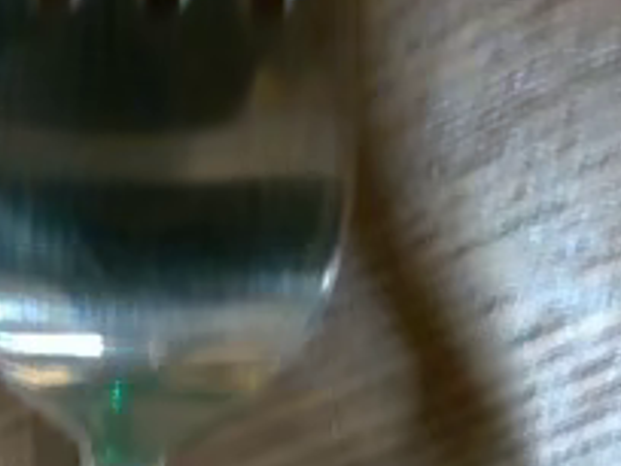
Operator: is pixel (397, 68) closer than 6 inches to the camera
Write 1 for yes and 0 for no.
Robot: 1
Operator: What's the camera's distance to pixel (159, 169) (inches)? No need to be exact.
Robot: Close to 3 inches.
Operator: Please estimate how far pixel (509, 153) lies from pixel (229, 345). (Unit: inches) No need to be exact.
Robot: 1 inch
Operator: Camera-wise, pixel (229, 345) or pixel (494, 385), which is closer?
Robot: Should be pixel (229, 345).
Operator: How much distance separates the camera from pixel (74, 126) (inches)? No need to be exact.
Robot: The camera is 3 inches from pixel (74, 126).
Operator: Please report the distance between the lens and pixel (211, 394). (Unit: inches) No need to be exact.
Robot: About 3 inches.
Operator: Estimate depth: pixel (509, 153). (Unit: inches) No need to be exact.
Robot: I'd estimate 3 inches.
